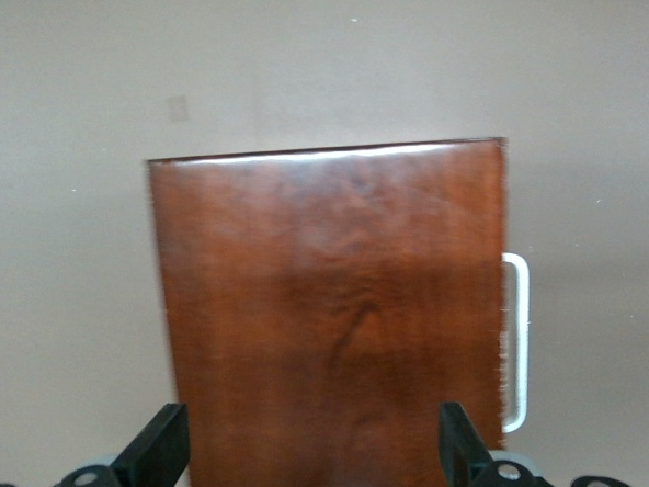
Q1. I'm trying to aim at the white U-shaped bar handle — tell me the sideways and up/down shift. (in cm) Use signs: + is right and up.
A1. (+22.7, +2.1)

